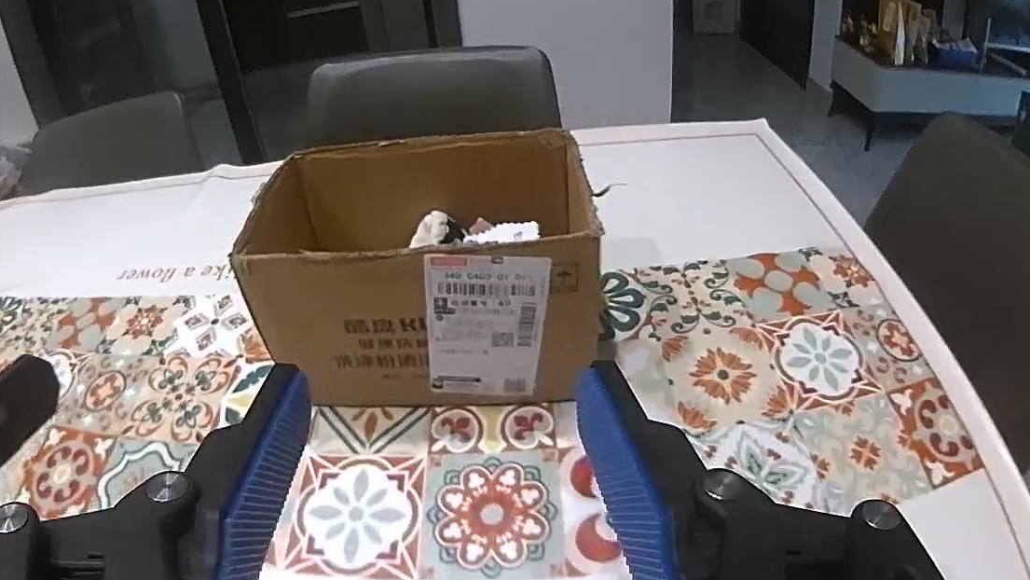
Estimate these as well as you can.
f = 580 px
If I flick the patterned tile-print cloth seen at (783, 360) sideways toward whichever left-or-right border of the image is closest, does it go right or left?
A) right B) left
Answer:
A) right
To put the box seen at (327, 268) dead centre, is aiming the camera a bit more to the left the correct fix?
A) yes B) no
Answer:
A) yes
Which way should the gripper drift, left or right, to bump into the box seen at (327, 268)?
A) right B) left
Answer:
B) left
